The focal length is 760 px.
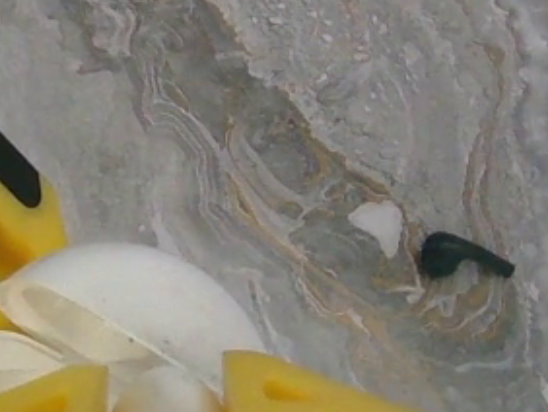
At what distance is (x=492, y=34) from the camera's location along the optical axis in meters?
0.329

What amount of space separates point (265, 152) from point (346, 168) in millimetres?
32

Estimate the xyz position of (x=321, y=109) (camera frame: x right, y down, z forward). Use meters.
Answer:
(0.019, -0.039, 0.311)

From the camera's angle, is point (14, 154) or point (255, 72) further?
point (255, 72)

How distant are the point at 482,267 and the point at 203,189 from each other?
10.6 cm

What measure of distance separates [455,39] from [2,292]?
26.3 centimetres

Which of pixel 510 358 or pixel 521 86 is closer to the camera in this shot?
pixel 510 358

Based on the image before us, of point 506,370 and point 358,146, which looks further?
point 358,146

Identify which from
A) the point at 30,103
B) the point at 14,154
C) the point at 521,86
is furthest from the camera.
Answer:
the point at 521,86

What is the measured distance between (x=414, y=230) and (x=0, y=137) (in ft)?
0.676

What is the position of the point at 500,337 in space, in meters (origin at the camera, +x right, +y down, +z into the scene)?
(0.078, 0.045, 0.288)

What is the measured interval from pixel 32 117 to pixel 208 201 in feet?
0.265

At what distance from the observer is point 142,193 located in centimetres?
29.3

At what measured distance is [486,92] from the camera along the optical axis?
319mm

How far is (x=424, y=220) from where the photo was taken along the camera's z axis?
0.300 metres

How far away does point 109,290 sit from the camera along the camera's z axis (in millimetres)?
101

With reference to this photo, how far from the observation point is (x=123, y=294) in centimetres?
10.1

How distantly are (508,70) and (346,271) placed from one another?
0.110m

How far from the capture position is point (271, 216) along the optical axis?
0.967ft

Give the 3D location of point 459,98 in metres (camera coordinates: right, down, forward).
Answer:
(0.074, -0.044, 0.318)

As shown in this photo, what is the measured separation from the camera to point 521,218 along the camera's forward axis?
0.995 ft

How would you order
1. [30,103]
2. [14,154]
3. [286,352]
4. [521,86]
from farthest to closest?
[521,86] > [30,103] > [286,352] > [14,154]

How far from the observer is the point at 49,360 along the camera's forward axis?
10.9 cm
